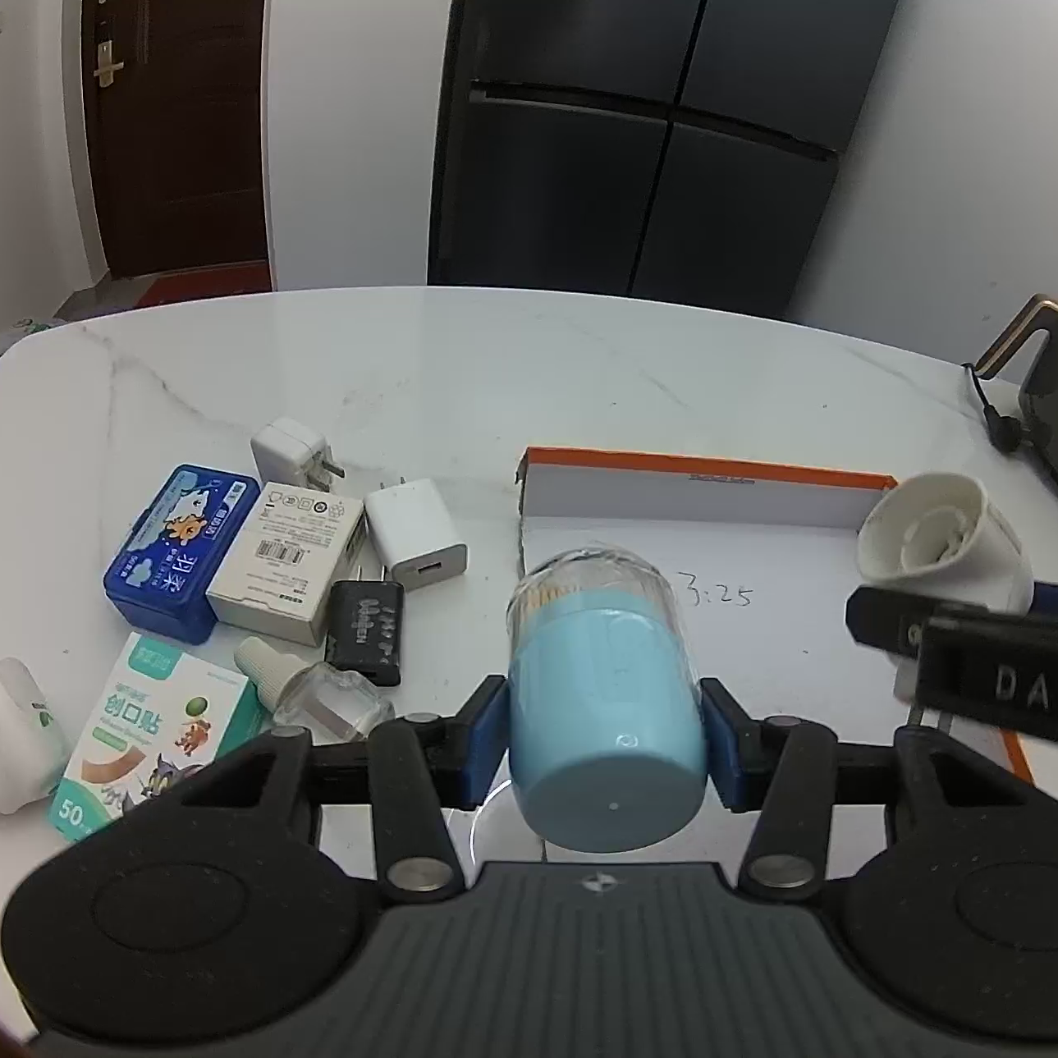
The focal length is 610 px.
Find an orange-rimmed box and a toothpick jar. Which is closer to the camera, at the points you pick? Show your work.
Orange-rimmed box: pixel (689, 475), depth: about 33.7 cm
Toothpick jar: pixel (602, 689), depth: about 12.1 cm
Comparison: 12.1 < 33.7
Closer: toothpick jar
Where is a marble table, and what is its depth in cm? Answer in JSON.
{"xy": [524, 368], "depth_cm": 44.3}
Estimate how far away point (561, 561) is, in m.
0.162
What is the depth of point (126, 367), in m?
0.371
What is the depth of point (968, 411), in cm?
56.4
